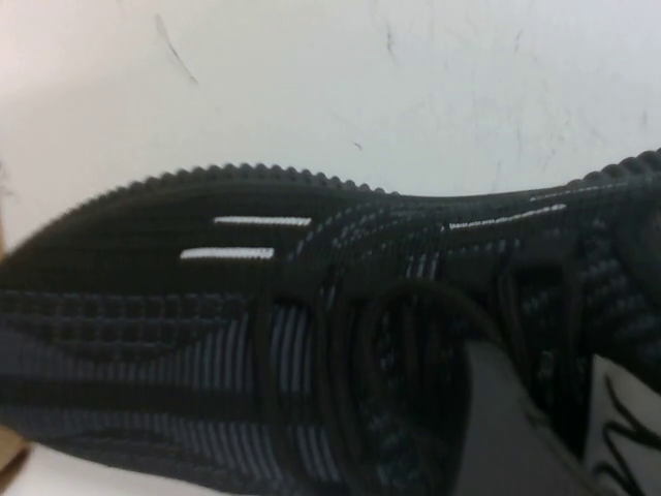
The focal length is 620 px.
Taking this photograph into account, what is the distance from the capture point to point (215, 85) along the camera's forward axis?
19.1 centimetres

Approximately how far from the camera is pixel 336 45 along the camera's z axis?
0.187 m

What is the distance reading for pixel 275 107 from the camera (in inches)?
7.53

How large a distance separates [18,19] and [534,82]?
156 millimetres

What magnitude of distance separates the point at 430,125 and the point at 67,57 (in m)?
0.113

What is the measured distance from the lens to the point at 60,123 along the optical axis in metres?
0.197

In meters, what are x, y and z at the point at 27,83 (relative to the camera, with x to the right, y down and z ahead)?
(-0.092, -0.054, 0.194)

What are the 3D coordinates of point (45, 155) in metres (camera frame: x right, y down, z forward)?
(-0.088, -0.032, 0.198)

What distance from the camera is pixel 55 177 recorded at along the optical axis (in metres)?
0.199

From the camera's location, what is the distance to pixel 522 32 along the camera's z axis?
18.4cm

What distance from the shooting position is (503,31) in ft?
0.604

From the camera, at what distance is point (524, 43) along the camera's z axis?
0.605 feet

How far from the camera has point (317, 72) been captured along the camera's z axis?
0.189 metres

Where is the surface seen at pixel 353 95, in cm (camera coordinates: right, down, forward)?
(0.8, -4.9, 19.0)
